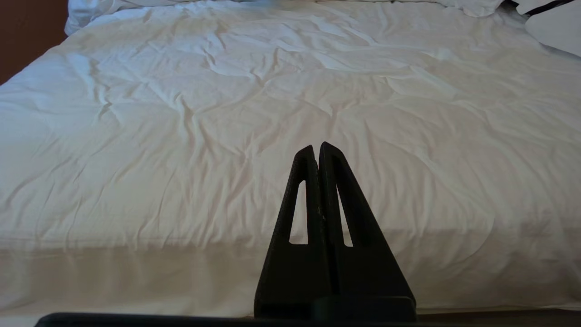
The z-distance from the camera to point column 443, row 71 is 71.6 centimetres.
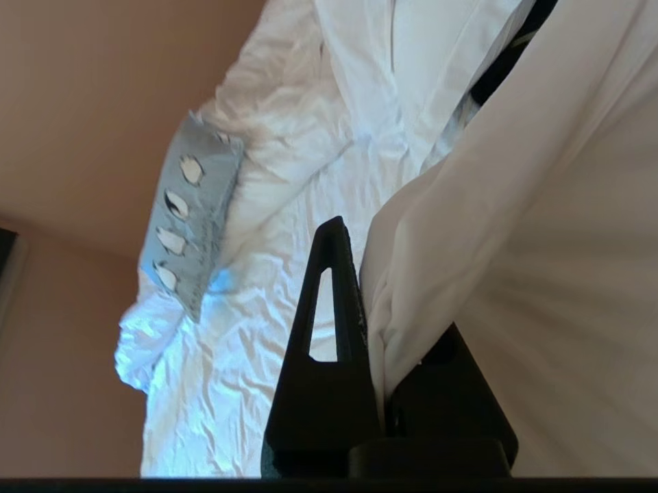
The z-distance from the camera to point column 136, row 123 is 239.5 centimetres.
